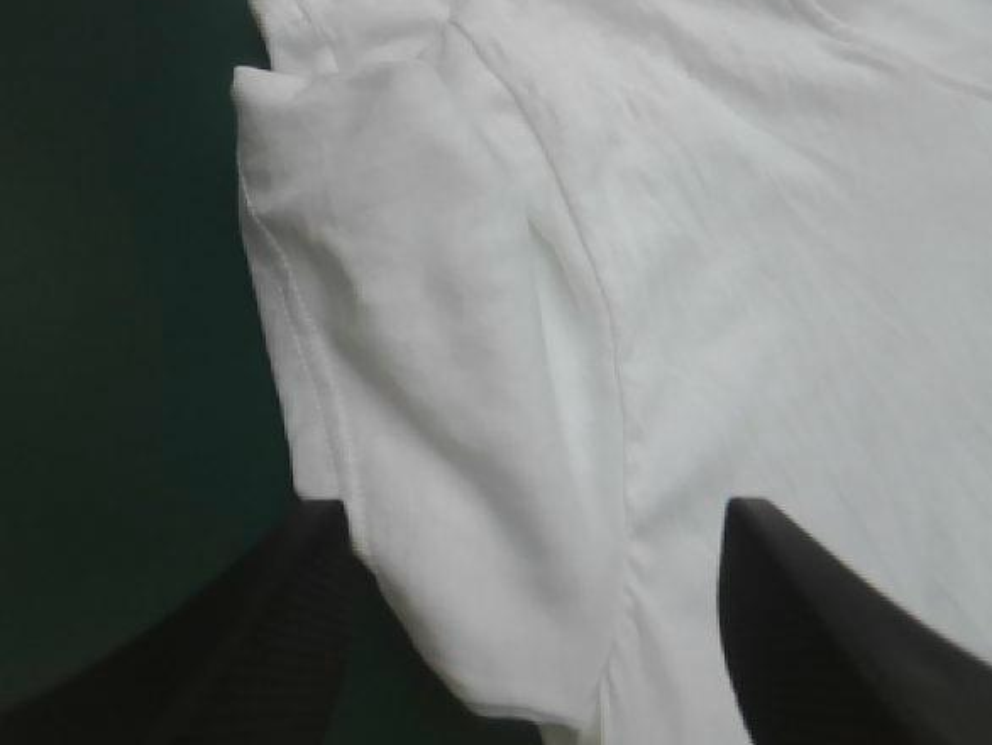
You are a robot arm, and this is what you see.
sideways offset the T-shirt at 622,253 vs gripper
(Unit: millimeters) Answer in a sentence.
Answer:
The lateral move that lines the hand up with the T-shirt at 622,253 is 24 mm to the right.
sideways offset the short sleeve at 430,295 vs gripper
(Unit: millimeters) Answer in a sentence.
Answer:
The lateral move that lines the hand up with the short sleeve at 430,295 is 27 mm to the left.
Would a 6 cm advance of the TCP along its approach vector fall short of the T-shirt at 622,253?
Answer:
yep
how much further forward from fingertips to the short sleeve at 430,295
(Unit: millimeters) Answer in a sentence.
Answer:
The approach depth from the fingertips to the short sleeve at 430,295 is about 102 mm.
